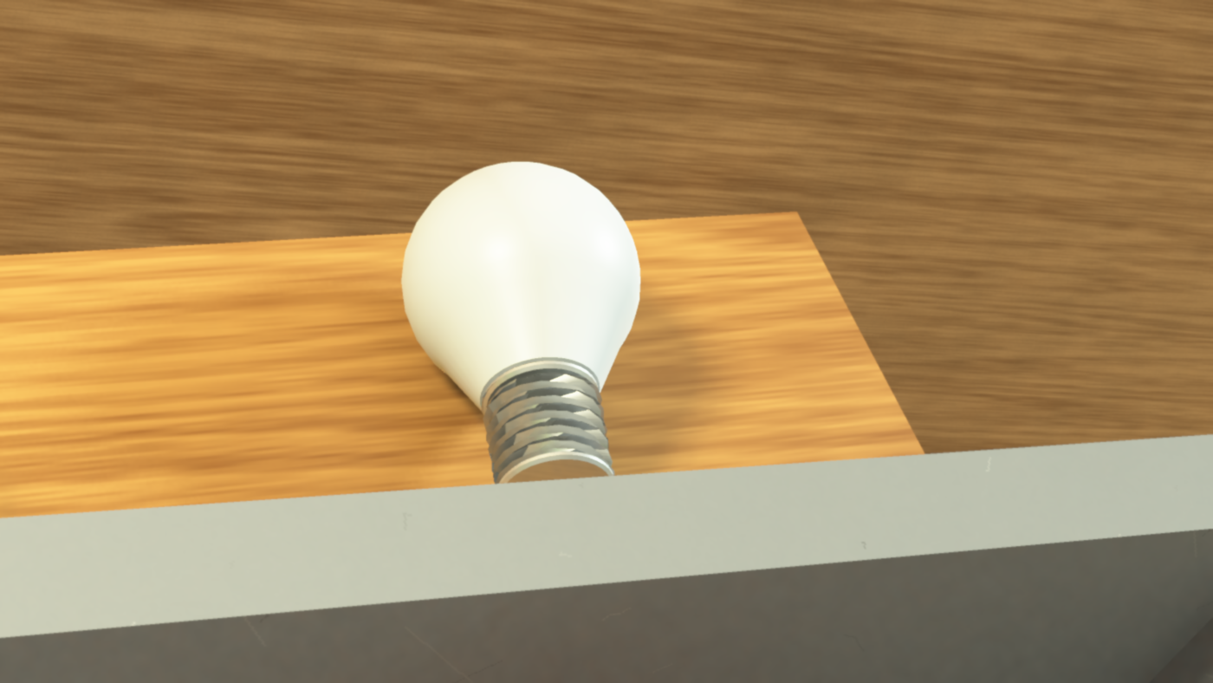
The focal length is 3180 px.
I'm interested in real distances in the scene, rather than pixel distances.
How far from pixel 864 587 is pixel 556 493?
0.043 meters

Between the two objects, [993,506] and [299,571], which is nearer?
[299,571]

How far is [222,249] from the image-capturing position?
46.2 cm

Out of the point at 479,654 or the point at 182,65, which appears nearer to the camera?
the point at 479,654

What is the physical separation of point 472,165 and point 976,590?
20.67 inches

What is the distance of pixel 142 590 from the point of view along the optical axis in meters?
0.323

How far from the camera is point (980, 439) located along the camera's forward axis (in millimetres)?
1099

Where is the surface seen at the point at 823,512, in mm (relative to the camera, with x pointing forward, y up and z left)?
(370, -20, -25)

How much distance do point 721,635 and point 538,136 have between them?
534 millimetres

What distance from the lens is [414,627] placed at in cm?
34.2

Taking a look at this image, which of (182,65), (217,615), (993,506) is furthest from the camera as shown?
(182,65)

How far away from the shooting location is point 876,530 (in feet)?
1.221

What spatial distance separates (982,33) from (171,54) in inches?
9.35

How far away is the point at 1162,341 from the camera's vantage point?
1.078m

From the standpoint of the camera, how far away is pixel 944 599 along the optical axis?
386mm

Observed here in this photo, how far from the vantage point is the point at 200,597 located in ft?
1.068

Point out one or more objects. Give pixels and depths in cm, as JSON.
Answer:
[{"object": "bulb", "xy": [526, 311], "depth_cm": 44.0}]

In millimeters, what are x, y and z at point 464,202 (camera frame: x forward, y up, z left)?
(447, 20, 20)
